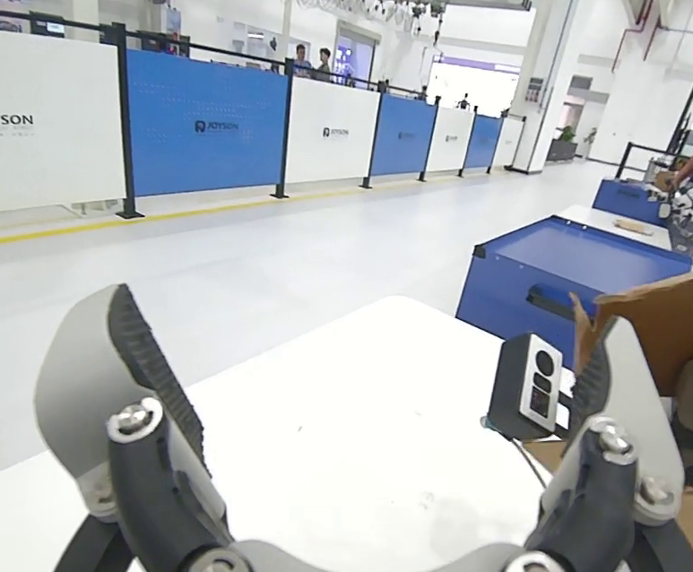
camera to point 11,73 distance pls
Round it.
226 cm
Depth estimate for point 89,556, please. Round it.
8 cm
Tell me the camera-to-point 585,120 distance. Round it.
734 cm
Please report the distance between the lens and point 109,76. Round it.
262 cm
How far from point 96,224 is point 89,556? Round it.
314 cm
